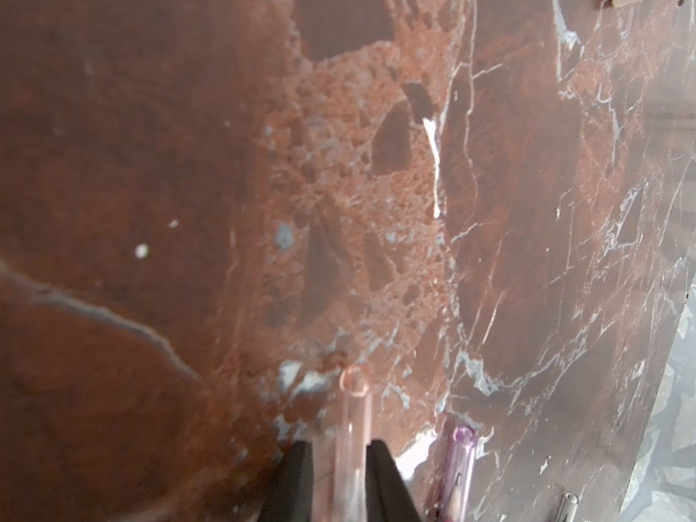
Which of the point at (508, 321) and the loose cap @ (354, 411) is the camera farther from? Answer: the point at (508, 321)
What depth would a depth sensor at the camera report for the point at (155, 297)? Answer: around 0.065 meters
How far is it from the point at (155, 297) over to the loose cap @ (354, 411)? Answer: around 0.061 meters
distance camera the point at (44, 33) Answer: around 0.047 meters
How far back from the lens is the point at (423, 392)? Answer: around 0.131 meters
